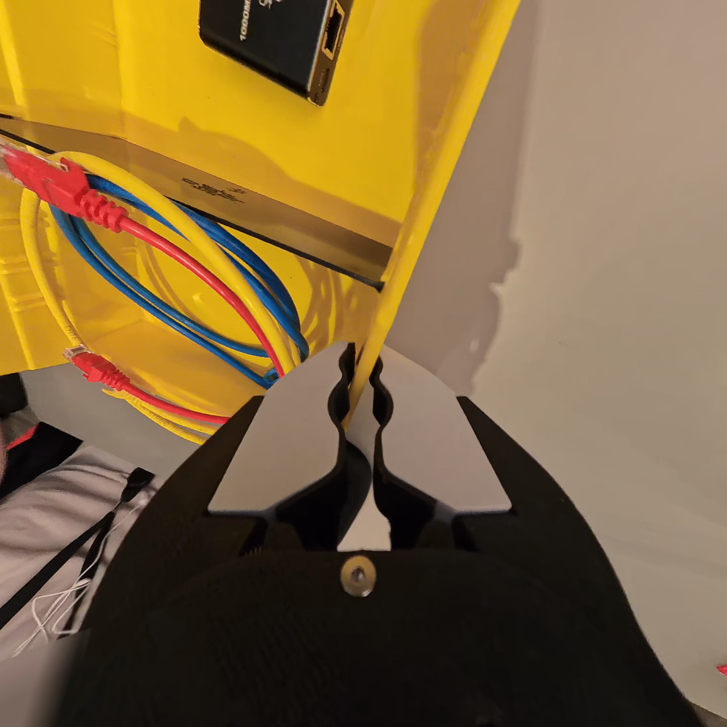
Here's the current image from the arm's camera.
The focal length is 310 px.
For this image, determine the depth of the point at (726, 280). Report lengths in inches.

5.9

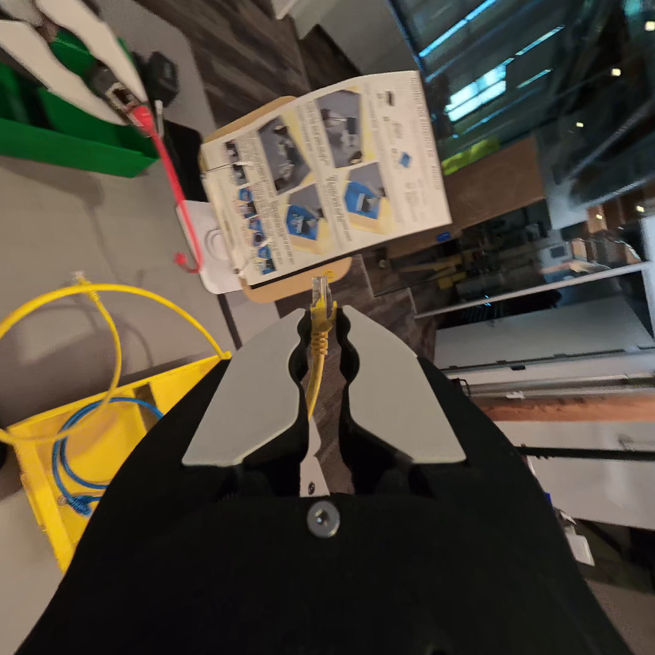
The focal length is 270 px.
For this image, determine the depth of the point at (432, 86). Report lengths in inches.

193.6

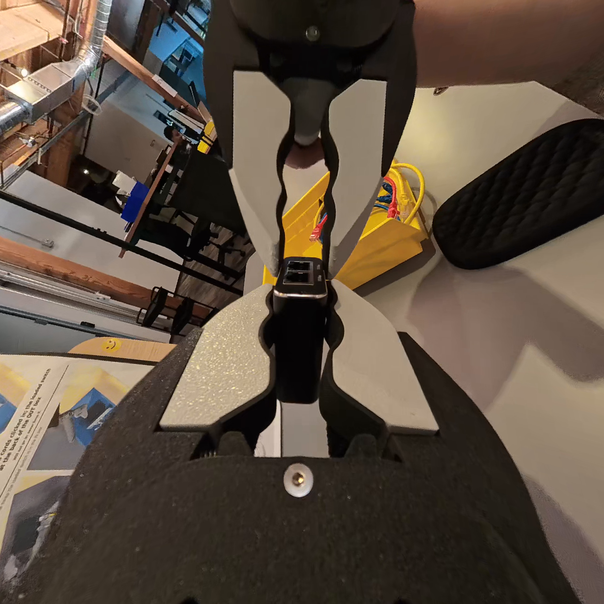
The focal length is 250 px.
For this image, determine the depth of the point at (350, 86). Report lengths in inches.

4.5

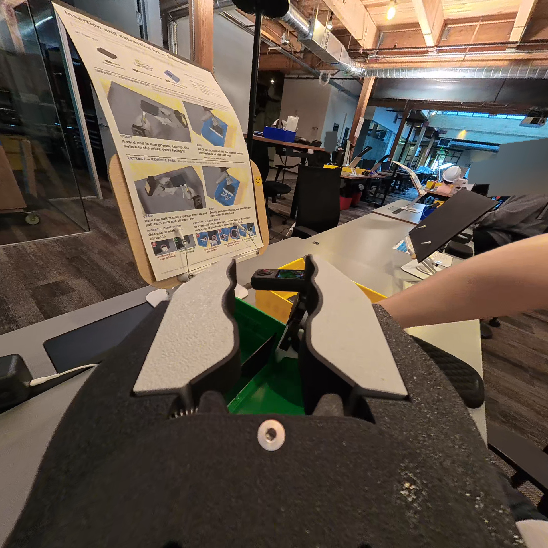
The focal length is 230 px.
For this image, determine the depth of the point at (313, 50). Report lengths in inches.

168.8

